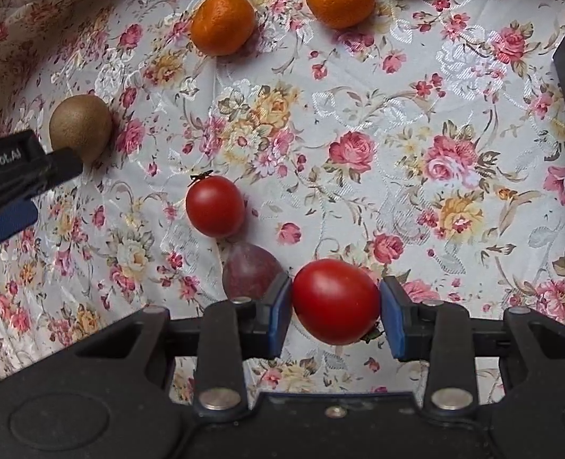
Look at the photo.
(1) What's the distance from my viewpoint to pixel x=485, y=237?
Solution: 0.187 metres.
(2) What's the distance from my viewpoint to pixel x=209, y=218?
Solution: 0.219 metres.
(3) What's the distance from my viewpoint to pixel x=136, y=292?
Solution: 0.270 metres.
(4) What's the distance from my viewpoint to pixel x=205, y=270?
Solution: 0.248 metres.
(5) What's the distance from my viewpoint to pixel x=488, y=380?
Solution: 0.176 metres.
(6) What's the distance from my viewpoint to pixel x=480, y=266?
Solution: 0.188 metres.
